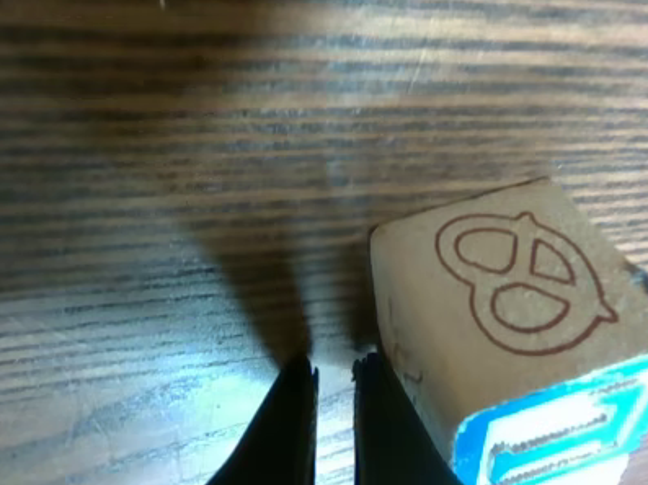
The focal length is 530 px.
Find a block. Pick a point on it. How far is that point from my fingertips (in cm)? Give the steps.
Where the fingertips would meet: pixel (324, 382), depth ≈ 9.5 cm
Block: pixel (539, 342), depth ≈ 6.7 cm
Forward = object depth - fingertip depth = 6.7 - 9.5 = -2.8 cm
Right of the fingertips ≈ 2.8 cm
Down from the fingertips ≈ -1.5 cm
Total distance = √(forward² + right² + down²) = √((-2.8)² + 2.8² + (-1.5)²) = 4.2 cm
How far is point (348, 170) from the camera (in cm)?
7.0
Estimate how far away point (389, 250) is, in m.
0.076
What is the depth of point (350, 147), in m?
0.068
